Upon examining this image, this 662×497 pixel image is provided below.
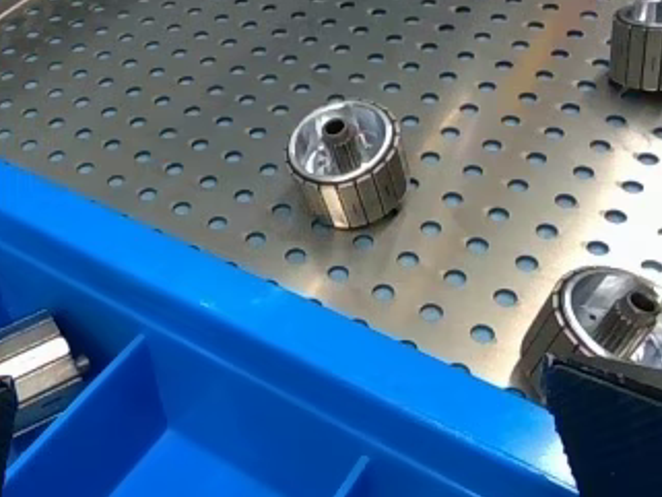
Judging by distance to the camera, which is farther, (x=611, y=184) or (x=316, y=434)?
(x=611, y=184)

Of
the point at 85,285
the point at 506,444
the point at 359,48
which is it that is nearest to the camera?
the point at 506,444

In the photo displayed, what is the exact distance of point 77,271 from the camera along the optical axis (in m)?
0.170

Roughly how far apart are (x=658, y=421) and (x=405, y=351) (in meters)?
0.061

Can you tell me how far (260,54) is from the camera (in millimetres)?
342

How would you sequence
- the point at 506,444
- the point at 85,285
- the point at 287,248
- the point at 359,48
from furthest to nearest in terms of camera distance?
1. the point at 359,48
2. the point at 287,248
3. the point at 85,285
4. the point at 506,444

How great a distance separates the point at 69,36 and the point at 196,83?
0.081 m

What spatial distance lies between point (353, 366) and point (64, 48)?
0.270 meters

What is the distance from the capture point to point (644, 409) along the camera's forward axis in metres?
0.087

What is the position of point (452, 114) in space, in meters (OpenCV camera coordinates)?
(0.043, -0.048, 0.306)

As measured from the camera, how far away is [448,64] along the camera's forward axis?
0.327 m

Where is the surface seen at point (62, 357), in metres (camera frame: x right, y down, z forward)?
(-0.062, 0.025, 0.180)

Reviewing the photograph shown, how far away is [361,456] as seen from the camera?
15.0cm

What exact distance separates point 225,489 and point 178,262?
0.195 ft

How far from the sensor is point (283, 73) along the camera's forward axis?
12.93 inches

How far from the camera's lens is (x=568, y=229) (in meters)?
0.265

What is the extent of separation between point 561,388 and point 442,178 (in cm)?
18.1

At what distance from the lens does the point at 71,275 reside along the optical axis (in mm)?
173

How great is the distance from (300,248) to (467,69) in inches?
4.43

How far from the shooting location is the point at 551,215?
270 millimetres

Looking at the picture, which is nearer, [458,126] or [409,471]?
[409,471]

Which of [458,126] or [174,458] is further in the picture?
[458,126]

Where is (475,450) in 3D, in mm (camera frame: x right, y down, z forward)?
(22, 32, 131)
